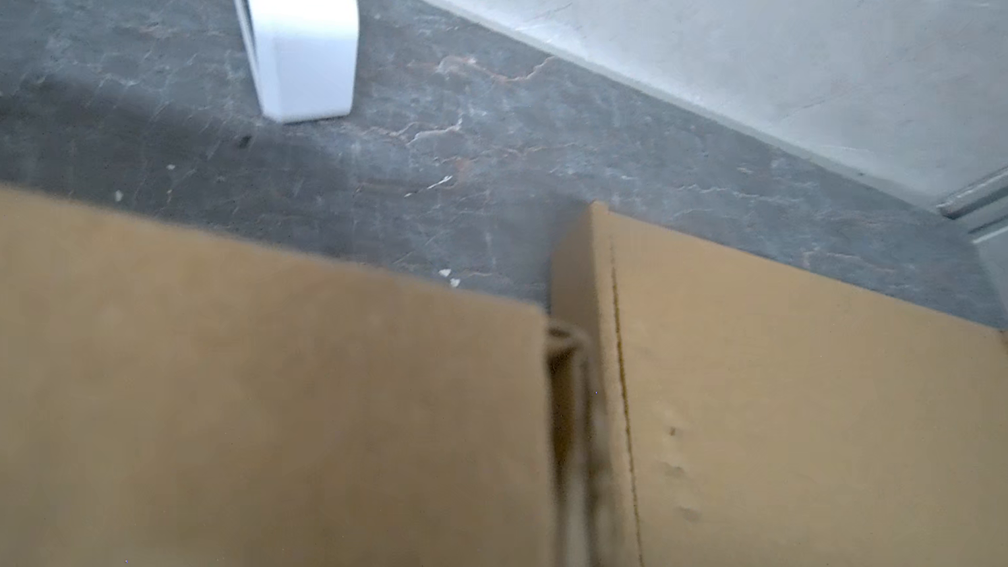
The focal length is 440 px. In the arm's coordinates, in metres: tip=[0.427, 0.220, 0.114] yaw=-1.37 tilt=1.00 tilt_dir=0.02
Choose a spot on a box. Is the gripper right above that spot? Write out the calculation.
Box: pixel (861, 513)
Spot straight below the gripper: (371, 528)
Offset right in the image ≈ 0.193 m
Offset up in the image ≈ 0.002 m
Image right, in the arm's axes = (cos(yaw), sin(yaw)) = (cos(-1.37), sin(-1.37)) = (0.199, -0.980)
Image up, in the arm's axes = (-sin(yaw), cos(yaw)) = (0.980, 0.199)
Move = offset right × image right + offset up × image up = 0.193 × (0.199, -0.980) + 0.002 × (0.980, 0.199) = (0.040, -0.189) m
Goal = tip + move = (0.427, 0.220) + (0.040, -0.189) = (0.467, 0.031) m
Length of the move = √(0.040² + (-0.189)²) = 0.193 m
Lined up (within 0.02 m)? 0.193 ≥ 0.02, so no
